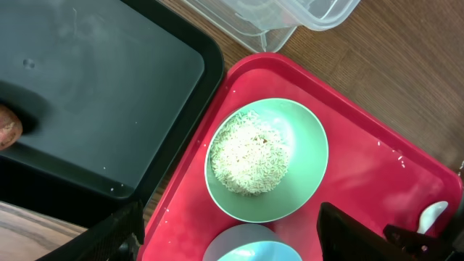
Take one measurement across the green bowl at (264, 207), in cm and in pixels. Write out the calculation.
Real span ≈ 11.6 cm
Edges: (205, 160), (327, 160)
Span in the image = 327 - 205 = 122 px
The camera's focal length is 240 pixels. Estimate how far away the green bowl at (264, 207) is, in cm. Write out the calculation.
Depth = focal length * real span / span in the image = 240 * 11.6 / 122 = 22.8 cm
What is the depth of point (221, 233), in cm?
27.3
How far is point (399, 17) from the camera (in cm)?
26.2
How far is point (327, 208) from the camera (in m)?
0.087
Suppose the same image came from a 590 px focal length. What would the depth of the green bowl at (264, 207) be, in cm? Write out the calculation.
Depth = focal length * real span / span in the image = 590 * 11.6 / 122 = 56.1 cm
